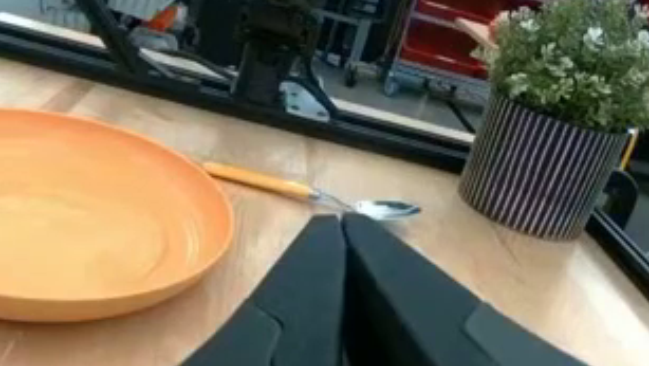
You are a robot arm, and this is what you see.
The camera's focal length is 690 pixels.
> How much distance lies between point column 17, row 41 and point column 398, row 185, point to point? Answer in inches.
16 inches.
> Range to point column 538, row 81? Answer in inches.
23 inches.
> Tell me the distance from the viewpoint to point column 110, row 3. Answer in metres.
2.19 metres.
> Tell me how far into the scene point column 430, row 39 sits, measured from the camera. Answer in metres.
3.48 metres.
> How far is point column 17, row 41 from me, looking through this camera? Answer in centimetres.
66 centimetres.
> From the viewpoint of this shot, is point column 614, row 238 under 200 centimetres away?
Yep.
